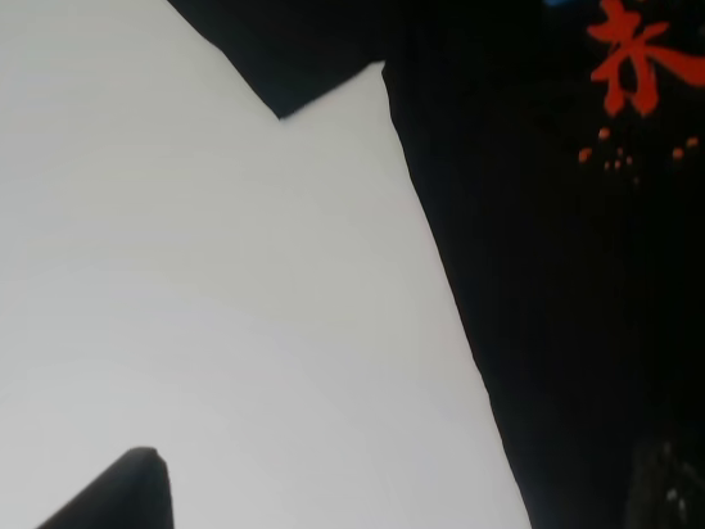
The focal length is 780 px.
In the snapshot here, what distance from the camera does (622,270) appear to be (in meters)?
0.417

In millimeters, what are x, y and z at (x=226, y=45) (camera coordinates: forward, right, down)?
(489, -78, -136)

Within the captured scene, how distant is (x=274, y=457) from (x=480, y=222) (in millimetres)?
171

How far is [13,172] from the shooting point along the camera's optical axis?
1.606 ft

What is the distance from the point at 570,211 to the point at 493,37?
115mm

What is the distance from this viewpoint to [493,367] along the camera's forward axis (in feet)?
1.360

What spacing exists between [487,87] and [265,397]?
0.715 feet

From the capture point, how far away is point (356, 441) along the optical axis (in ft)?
1.361

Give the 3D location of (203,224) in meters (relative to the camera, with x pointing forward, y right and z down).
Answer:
(0.461, -0.088, -0.024)

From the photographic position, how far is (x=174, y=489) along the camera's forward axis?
424 mm

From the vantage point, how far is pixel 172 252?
1.507 ft

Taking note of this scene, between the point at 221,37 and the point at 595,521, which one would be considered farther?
the point at 221,37

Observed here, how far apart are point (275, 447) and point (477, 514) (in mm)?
111

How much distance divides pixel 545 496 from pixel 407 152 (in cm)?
20.2

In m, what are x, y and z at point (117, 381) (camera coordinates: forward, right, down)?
(0.445, -0.133, 0.067)

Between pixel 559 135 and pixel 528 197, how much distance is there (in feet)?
0.132

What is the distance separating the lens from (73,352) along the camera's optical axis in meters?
0.453

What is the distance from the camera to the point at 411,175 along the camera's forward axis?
450 mm

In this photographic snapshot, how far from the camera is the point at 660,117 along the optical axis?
43.7 cm
